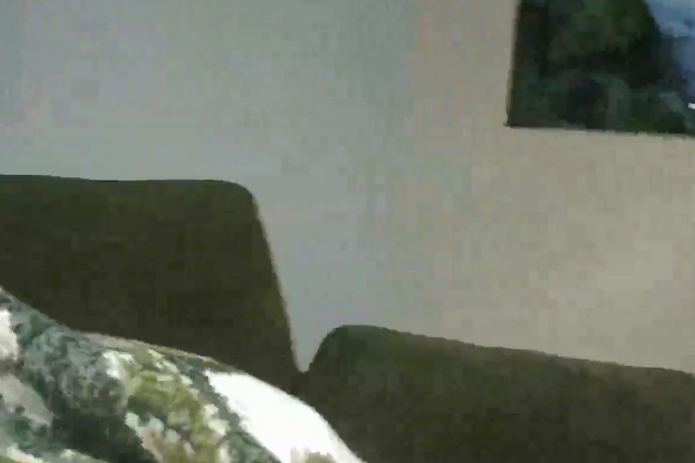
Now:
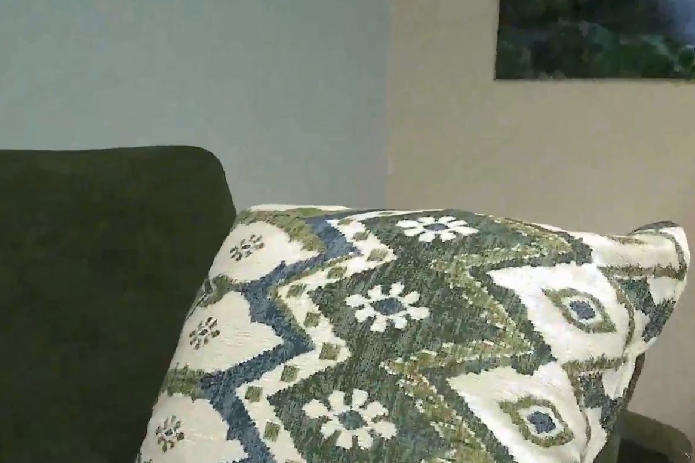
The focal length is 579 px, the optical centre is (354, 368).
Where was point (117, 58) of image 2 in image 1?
[140, 82]
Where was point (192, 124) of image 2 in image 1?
[204, 154]
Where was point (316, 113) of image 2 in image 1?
[329, 149]
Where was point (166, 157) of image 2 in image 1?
[201, 193]
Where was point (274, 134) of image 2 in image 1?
[289, 169]
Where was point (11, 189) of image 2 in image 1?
[48, 219]
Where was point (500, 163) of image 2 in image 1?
[508, 209]
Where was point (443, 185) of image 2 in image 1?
[448, 227]
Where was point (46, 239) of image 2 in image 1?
[86, 277]
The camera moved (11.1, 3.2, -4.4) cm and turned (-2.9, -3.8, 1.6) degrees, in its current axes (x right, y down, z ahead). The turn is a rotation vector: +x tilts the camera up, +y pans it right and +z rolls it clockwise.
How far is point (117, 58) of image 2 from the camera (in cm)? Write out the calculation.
In image 1: (140, 82)
Lens distortion: too large to triangulate
Estimated depth ≈ 101.6 cm
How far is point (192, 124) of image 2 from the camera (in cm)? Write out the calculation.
In image 1: (204, 154)
Lens distortion: too large to triangulate
Estimated depth ≈ 118.3 cm
